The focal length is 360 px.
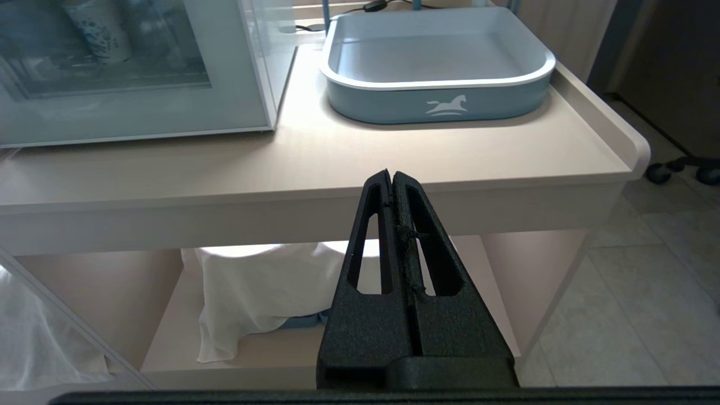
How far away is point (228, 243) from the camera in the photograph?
49.2 centimetres

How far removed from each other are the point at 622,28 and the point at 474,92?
206.8 cm

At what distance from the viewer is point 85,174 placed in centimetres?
47.0

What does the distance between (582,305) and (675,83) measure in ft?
4.38

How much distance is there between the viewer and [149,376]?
0.80 metres

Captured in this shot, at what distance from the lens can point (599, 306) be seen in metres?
1.26

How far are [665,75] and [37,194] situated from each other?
2.47 m

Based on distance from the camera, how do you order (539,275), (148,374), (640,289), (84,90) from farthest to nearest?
(640,289) > (148,374) > (539,275) > (84,90)

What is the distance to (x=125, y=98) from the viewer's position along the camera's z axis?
0.46 m

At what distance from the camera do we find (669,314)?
1.23 metres

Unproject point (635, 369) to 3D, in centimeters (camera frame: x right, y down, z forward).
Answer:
(84.4, 50.6, 112.3)

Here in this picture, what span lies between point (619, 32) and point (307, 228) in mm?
2274

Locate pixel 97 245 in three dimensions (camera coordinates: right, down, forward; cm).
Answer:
(-35.5, 5.5, 49.1)

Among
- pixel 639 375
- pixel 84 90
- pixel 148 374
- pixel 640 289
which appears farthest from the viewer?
pixel 640 289

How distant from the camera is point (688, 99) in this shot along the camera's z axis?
1740 mm

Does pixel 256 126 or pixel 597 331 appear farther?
pixel 597 331

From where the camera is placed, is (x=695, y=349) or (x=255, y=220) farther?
(x=695, y=349)

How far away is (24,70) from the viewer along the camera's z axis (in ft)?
1.43

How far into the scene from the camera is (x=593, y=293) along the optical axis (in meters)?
1.30

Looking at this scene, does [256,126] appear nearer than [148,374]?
Yes

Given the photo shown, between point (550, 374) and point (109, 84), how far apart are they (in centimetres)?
130.4

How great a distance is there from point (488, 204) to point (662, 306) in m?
1.24

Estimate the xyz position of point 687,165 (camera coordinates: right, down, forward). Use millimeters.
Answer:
(1477, -180, 1656)
